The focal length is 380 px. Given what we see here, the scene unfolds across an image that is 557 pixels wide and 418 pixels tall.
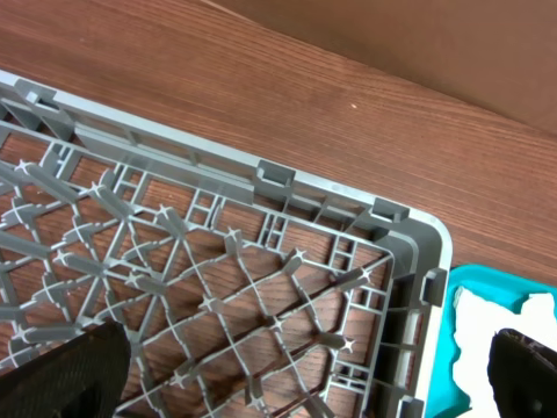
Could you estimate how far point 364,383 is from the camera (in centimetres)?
33.3

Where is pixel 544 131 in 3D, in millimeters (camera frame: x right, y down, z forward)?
(337, -98, 446)

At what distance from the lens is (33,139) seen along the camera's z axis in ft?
1.249

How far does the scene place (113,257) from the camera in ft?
1.157

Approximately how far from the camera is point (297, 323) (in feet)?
1.157

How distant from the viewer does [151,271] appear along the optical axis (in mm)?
355

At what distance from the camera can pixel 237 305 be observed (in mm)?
355

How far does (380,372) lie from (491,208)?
0.225 metres

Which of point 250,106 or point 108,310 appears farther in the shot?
point 250,106

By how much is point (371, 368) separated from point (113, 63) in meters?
0.412

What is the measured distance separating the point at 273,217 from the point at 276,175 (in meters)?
0.083

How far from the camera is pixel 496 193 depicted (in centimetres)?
41.6

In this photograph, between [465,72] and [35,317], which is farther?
[465,72]

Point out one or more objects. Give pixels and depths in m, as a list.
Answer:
- plain brown panel (497, 47): 0.361 m

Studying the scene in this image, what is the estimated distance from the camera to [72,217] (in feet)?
1.199

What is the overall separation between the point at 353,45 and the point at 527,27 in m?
0.179

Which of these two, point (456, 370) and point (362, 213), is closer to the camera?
point (362, 213)

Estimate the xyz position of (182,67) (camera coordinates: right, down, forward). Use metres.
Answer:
(-0.106, -0.157, 0.429)
